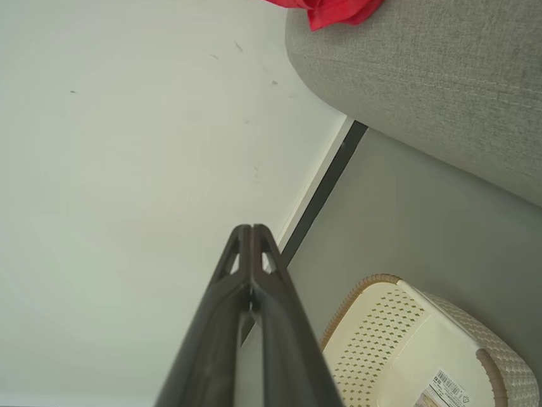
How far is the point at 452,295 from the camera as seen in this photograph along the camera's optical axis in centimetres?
46.5

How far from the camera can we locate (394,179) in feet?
2.028

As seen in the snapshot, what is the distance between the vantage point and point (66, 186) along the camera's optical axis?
59.9 cm

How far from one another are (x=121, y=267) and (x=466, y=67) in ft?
2.453

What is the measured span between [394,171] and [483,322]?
1.029 ft

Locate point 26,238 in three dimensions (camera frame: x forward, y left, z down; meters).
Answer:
(0.625, 0.521, 0.074)

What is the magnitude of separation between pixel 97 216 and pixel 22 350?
48.0cm

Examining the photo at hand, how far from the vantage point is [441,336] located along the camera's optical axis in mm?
470

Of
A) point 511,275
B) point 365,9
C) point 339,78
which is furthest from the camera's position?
point 511,275

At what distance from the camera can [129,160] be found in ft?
1.998

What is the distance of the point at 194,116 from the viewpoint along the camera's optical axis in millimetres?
603

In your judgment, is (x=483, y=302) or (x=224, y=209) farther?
(x=224, y=209)

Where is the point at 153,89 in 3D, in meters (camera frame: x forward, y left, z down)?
(0.563, 0.213, -0.207)

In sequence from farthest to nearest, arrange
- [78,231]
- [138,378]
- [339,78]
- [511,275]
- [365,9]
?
[138,378]
[78,231]
[511,275]
[339,78]
[365,9]

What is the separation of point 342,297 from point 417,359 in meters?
0.188

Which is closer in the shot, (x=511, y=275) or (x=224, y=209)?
(x=511, y=275)

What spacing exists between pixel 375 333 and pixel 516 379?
0.195 m

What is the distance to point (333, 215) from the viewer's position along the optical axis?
0.743 m

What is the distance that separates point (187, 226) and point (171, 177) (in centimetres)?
12.6

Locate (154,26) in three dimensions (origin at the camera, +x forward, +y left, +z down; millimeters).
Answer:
(520, 193, -294)

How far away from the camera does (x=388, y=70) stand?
0.823ft

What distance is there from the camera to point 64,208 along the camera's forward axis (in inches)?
24.36

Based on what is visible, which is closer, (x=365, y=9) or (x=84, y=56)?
(x=365, y=9)
